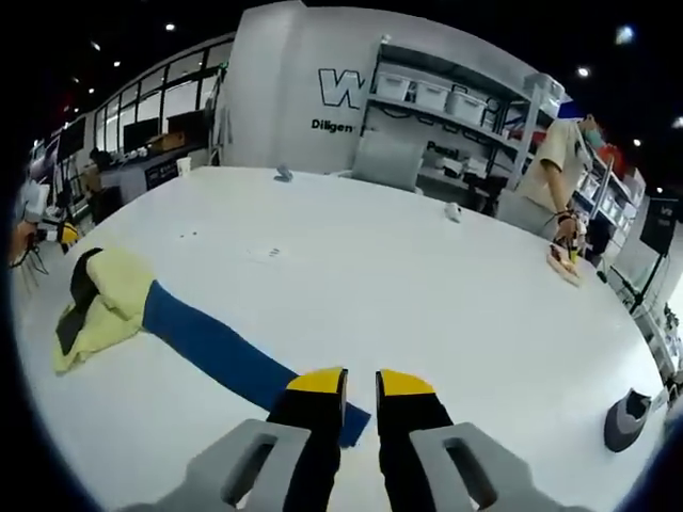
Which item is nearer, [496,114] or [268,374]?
[268,374]

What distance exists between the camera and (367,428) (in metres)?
0.184

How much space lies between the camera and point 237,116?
1.866 m

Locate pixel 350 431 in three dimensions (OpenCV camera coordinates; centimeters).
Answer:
(-0.3, 15.4, 17.2)

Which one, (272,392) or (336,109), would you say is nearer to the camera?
(272,392)

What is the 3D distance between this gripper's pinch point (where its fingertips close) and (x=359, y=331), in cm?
16.2

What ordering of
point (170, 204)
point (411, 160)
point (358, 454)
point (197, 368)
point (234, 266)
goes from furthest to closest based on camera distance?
point (411, 160)
point (170, 204)
point (234, 266)
point (197, 368)
point (358, 454)

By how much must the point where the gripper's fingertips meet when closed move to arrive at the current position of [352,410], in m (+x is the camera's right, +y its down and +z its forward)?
(-0.013, 0.084, 0.063)

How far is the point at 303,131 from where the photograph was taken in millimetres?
2177

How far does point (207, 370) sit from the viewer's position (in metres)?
0.191

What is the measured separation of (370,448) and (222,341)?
0.200 metres

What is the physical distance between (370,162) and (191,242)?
1427 millimetres

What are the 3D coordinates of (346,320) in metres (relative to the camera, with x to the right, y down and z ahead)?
(-0.010, 0.071, 0.298)

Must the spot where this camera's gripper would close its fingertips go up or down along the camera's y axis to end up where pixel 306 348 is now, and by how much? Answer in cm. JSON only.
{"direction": "down", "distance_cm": 4.0}

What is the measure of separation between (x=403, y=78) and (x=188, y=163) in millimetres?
1729

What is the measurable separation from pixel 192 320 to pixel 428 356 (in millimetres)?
311

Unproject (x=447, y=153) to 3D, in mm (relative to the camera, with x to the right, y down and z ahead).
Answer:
(1046, -1282, 2138)

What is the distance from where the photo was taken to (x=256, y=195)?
60.4 cm

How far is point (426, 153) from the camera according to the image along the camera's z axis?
217.8 cm

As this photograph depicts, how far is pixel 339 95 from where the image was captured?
1.923 metres

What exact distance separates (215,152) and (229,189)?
208.0 centimetres

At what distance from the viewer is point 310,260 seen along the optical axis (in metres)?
0.391

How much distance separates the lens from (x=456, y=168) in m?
1.927

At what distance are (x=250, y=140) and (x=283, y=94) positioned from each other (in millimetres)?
642

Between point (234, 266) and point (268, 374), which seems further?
point (234, 266)

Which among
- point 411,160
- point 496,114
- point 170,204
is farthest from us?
point 496,114

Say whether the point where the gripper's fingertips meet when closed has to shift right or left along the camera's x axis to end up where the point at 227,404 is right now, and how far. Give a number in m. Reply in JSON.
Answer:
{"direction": "left", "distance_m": 0.139}
